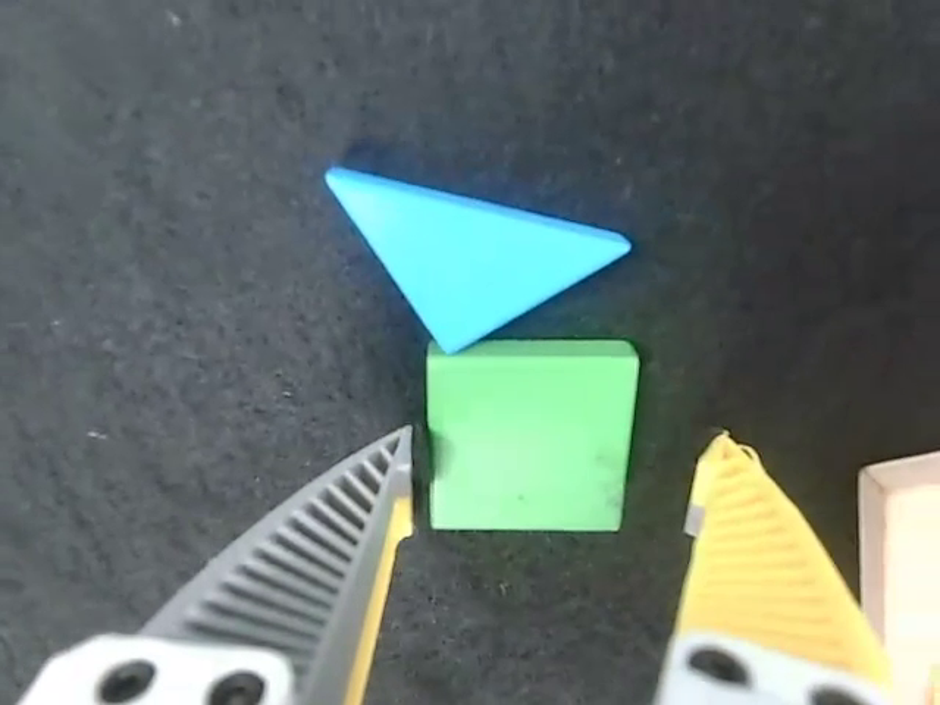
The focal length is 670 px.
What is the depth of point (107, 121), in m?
0.093
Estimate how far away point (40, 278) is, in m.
0.103
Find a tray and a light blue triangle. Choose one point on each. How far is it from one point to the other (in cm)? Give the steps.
Tray: pixel (904, 536), depth: about 11.6 cm
Light blue triangle: pixel (470, 254), depth: about 10.0 cm
Offset across the image: about 8.9 cm
Depth offset = 11.6 - 10.0 = 1.6 cm
Distance = sqrt(offset across the image^2 + depth offset^2) = sqrt(8.9^2 + 1.6^2) = 9.0 cm
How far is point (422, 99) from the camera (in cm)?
9.1
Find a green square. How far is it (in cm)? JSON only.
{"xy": [532, 432], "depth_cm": 11.3}
